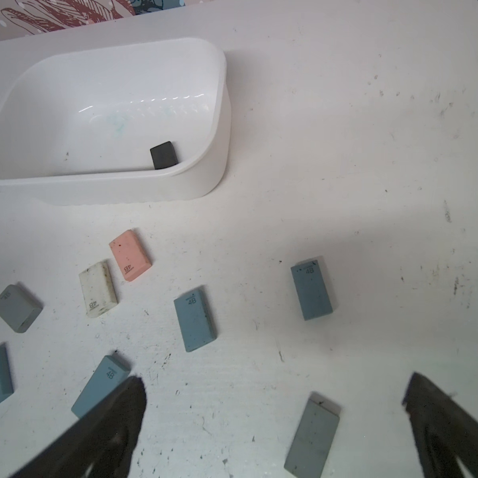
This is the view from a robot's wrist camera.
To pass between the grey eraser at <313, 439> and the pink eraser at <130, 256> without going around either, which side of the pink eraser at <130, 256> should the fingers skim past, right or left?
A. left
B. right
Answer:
B
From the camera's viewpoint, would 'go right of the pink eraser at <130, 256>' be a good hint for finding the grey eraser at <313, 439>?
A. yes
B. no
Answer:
A
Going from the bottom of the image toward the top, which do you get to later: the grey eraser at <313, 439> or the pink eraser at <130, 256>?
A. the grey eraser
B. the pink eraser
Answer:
B
